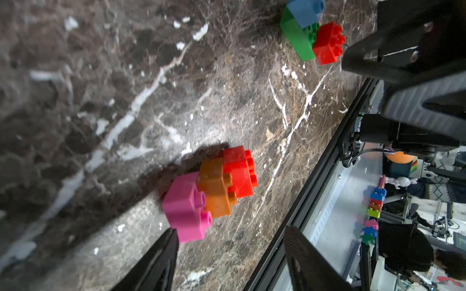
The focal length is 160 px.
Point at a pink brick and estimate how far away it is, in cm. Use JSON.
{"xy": [185, 209], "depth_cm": 10.3}
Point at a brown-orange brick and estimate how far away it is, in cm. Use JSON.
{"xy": [214, 187], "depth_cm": 11.7}
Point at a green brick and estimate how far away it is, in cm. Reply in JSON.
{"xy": [297, 38], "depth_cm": 19.7}
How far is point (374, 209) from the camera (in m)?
0.606
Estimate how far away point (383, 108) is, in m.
0.091
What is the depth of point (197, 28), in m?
0.129
